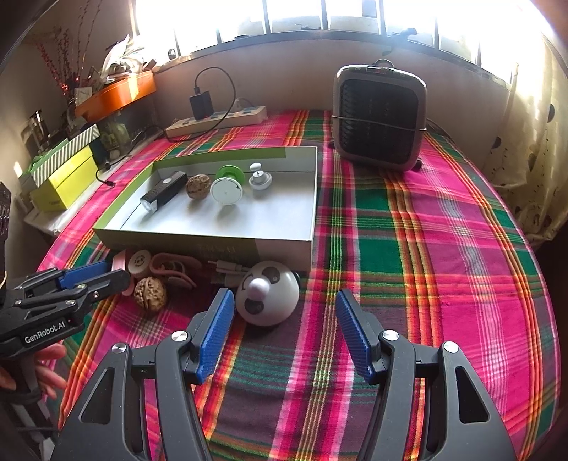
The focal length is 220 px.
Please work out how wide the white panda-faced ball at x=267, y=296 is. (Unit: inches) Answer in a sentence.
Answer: The white panda-faced ball at x=267, y=296 is roughly 1.5 inches across.
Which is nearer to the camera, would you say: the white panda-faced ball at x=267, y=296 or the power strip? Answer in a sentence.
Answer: Between the white panda-faced ball at x=267, y=296 and the power strip, the one closer to the camera is the white panda-faced ball.
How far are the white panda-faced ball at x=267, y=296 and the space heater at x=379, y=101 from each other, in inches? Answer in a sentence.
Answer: The direct distance between the white panda-faced ball at x=267, y=296 and the space heater at x=379, y=101 works out to 9.1 inches.
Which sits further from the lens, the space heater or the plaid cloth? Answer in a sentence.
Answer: In terms of distance to the camera, between the plaid cloth and the space heater the larger belongs to the space heater.
